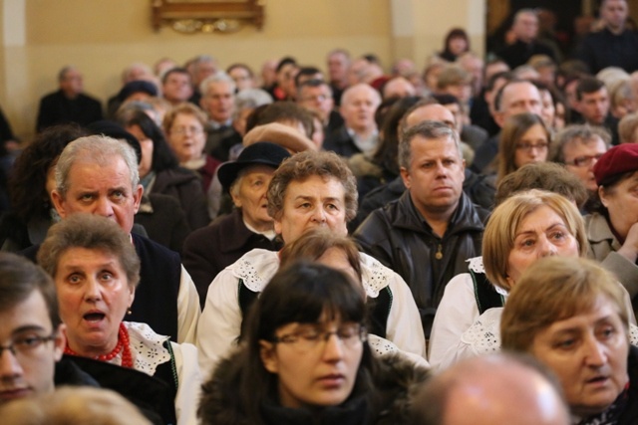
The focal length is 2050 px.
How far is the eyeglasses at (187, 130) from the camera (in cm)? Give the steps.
Edges: (170, 130), (203, 130)
True size ≈ 23.0 cm
Size in pixels = 203 - 170 = 33 px
Depth = focal length × true size / size in pixels = 2050 × 23.0 / 33 = 1428.8 cm
